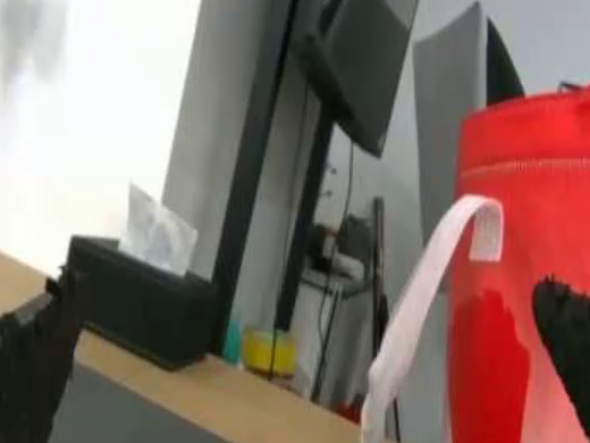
Operator: Checking: how far is the point at [277, 110] from the black tissue box near [143, 299]? Measure in cm. Just the number.
Robot: 55
Operator: Please identify which of the black tissue box near [143, 299] and the point at [66, 8] is nearest the camera.
Robot: black tissue box near [143, 299]
Operator: Compared to the point at [495, 331], how much farther from the lens is the point at [380, 236]? Measure in cm. Just the number.
Robot: 256
